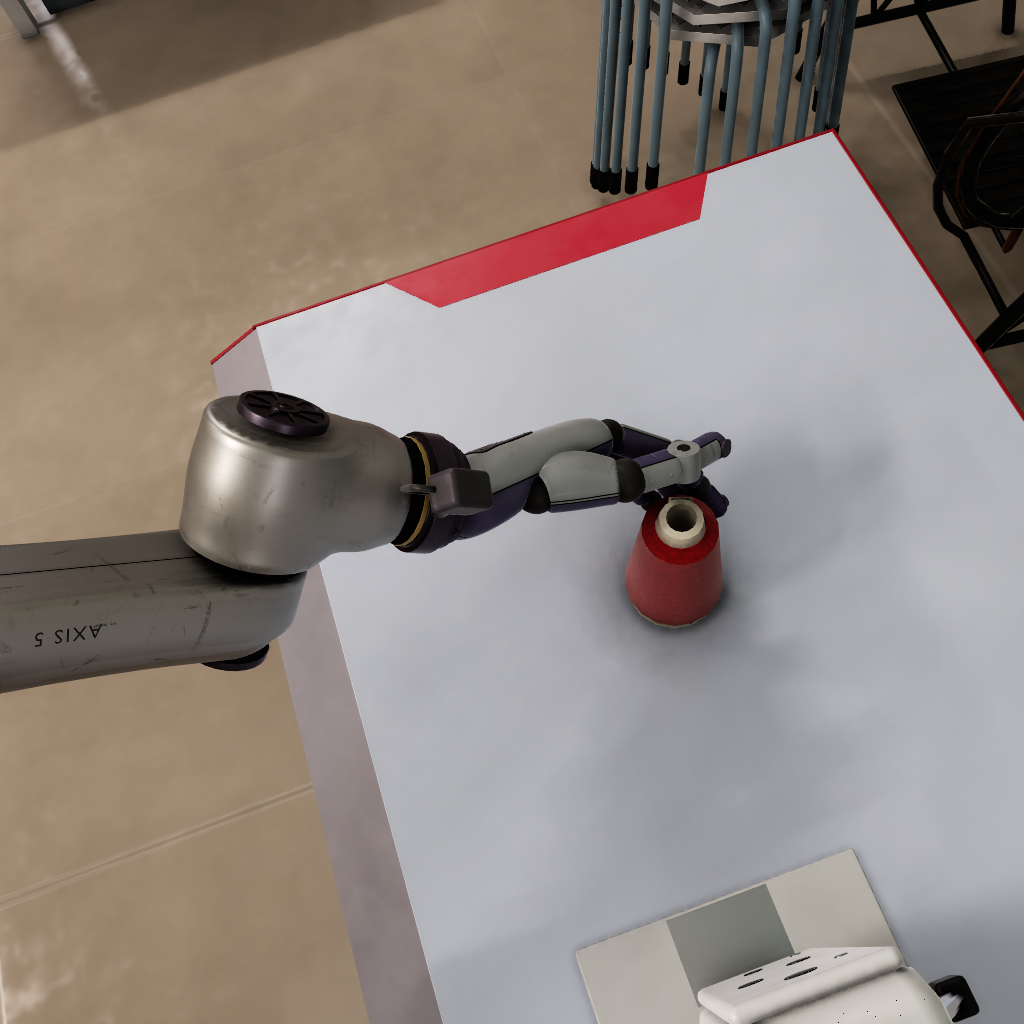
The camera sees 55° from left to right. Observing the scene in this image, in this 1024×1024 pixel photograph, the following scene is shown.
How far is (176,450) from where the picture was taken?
5.443ft

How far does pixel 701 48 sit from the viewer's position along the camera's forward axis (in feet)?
6.27

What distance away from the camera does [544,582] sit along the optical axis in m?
0.68

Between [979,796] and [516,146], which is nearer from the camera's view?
[979,796]

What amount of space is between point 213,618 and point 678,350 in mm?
432

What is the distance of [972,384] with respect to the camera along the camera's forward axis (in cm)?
71.1

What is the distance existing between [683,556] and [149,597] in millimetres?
297

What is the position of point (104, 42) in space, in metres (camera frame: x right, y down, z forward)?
(-0.878, -1.011, 2.103)

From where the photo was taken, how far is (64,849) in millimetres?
1402

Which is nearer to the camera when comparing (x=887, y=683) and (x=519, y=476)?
(x=519, y=476)

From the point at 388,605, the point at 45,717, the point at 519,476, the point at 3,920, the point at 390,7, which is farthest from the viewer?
the point at 390,7

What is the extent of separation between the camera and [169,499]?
5.319 ft

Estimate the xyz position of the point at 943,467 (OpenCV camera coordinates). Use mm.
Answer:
(304, -31, 687)

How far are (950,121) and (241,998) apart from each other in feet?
5.64

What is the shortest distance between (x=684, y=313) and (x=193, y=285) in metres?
1.29

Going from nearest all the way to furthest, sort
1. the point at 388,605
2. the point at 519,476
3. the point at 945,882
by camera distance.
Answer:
the point at 519,476 → the point at 945,882 → the point at 388,605

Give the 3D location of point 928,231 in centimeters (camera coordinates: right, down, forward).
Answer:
(71.7, -48.3, 168.0)

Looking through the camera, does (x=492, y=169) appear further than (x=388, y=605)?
Yes

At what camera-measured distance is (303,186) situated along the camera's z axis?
187.4cm

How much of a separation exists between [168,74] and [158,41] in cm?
10.8

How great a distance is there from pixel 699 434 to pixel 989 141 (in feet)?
2.61

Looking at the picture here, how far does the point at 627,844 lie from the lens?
23.89 inches

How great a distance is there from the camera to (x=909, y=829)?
593mm
